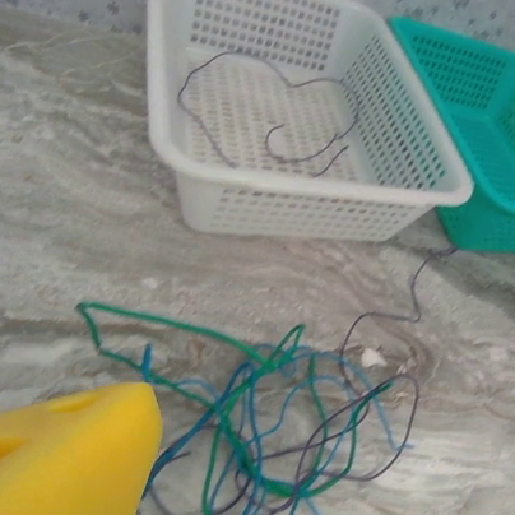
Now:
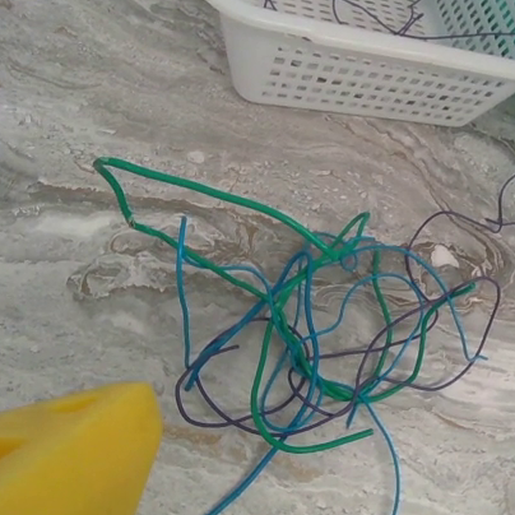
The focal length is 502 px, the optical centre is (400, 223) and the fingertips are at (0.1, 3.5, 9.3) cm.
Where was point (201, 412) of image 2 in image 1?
out of view
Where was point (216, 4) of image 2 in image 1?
[171, 164]
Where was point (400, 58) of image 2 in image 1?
[326, 195]
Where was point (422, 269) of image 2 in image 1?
[353, 371]
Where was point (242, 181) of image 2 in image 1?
[191, 303]
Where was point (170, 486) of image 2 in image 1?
out of view
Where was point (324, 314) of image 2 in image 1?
[266, 418]
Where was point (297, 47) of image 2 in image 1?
[239, 190]
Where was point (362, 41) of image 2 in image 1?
[294, 186]
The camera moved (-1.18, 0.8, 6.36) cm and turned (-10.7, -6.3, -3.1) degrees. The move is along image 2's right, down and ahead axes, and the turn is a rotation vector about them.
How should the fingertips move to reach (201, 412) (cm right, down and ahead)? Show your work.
In image 1: out of view, so can't triangulate
Depth by eye ≈ 24.8 cm
Right of the camera = (x - centre x) × depth / focal length = (201 - 400) × 24.8 / 502 = -9.8 cm
Down from the camera = (y - centre y) × depth / focal length = (412 - 223) × 24.8 / 502 = 9.3 cm
From the fingertips = (right, down, depth) - fingertips = (-9.8, 9.3, 24.8) - (0.1, 3.5, 9.3) = (-9.9, 5.8, 15.5) cm
Would the fingertips close on that exact spot? no
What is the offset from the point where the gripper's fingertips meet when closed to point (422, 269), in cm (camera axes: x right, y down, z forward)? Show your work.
In image 1: (353, 371)
Lens distortion: small
With the camera's turn undone = (353, 371) rotated by (10.7, 6.3, 3.1) degrees = (404, 272)
Parallax in x = 404 - 422 = -18 px
Pixels from centre = 404 - 400 = 4 px
Depth = (focal length × move right - pixels from centre × move ahead) / parallax = (502 × (-1.18) - 4 × 6.36) / (-18) = (-592.36 - 25.44) / (-18) = -617.8 / (-18) = 34.3 cm
Right of the camera = (x - centre x) × depth / focal length = (422 - 400) × 34.3 / 502 = 1.5 cm
Down from the camera = (y - centre y) × depth / focal length = (269 - 223) × 34.3 / 502 = 3.1 cm
From the fingertips = (right, down, depth) - fingertips = (1.5, 3.1, 34.3) - (0.1, 3.5, 9.3) = (1.4, -0.4, 25.0) cm
Would the fingertips close on that exact spot? no
